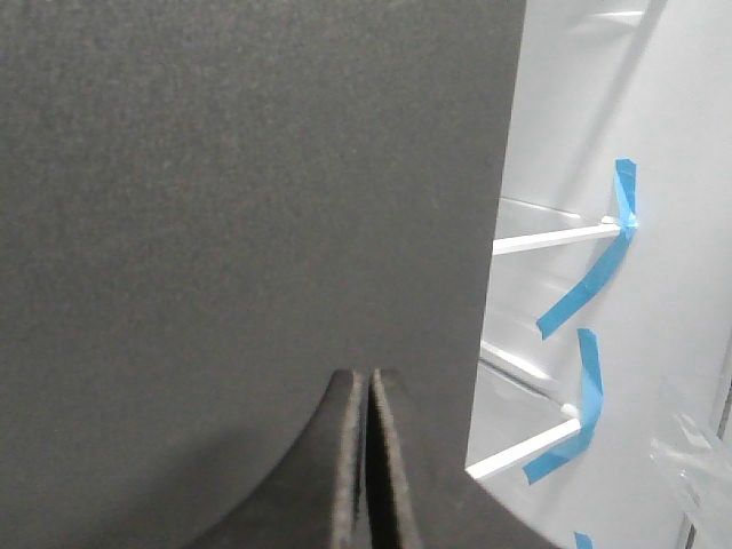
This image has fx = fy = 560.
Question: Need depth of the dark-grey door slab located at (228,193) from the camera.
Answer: about 0.188 meters

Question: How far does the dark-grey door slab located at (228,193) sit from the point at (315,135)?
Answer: about 0.039 meters

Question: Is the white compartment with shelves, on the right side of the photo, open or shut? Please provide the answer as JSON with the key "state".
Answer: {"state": "open"}

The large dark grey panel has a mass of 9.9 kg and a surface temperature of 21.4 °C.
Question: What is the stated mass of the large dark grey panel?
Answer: 9.9 kg

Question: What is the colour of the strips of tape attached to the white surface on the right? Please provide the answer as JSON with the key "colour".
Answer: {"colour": "blue"}

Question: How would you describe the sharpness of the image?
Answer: The image is somewhat soft and grainy, with limited fine detail.

